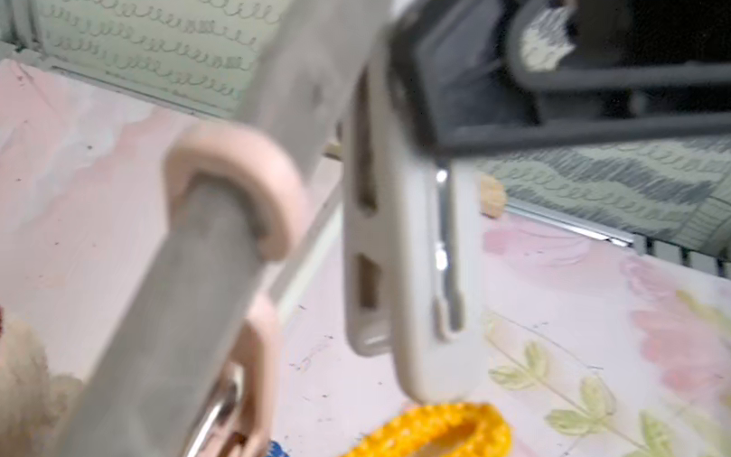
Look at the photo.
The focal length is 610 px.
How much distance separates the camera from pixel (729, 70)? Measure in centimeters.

I'd estimate 9.9 centimeters.

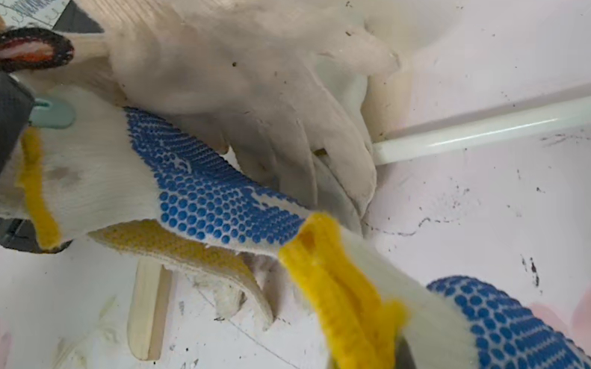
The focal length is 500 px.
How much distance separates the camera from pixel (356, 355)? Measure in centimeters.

I'd estimate 8.6 centimeters.

